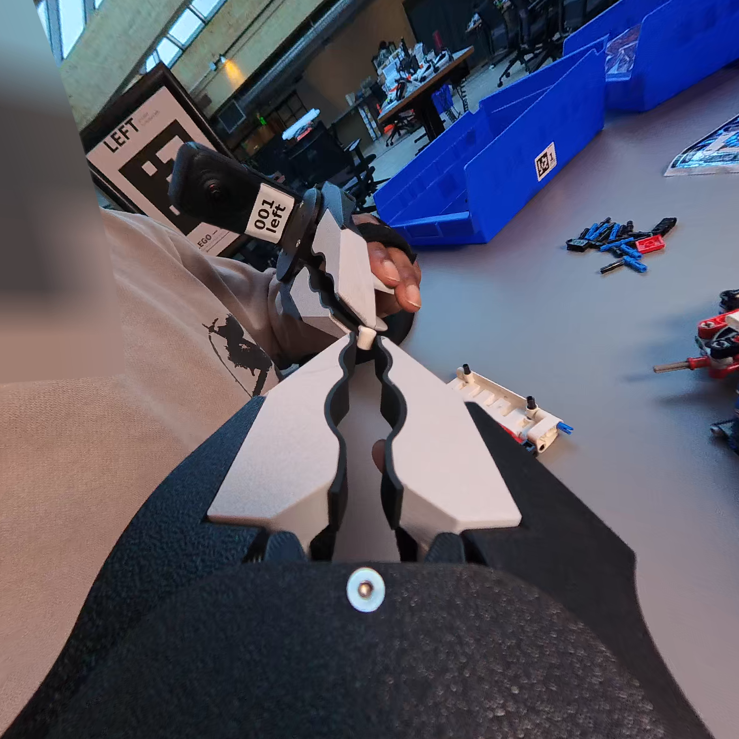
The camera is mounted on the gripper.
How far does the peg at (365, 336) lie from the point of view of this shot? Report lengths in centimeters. 14.7
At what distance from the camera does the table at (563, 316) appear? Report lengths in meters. 0.272
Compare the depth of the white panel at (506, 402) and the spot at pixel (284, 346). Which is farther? spot at pixel (284, 346)
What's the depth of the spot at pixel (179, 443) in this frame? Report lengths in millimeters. 224
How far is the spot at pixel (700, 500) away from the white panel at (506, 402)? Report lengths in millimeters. 110
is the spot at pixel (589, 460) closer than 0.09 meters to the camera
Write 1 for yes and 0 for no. 0
